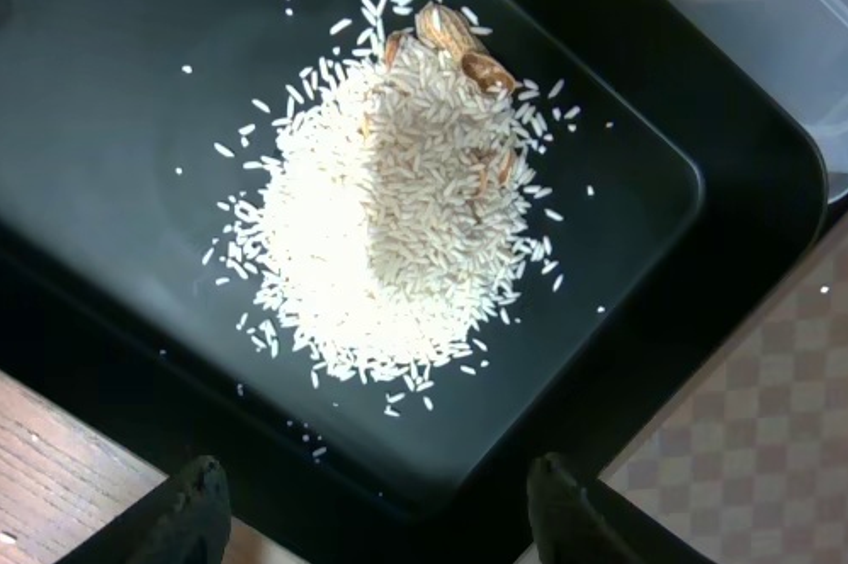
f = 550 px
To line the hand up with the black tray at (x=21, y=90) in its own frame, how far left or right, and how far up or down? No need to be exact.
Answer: Go 4 inches left and 2 inches up.
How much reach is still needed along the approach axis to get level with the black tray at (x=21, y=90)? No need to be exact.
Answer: Approximately 5 inches.
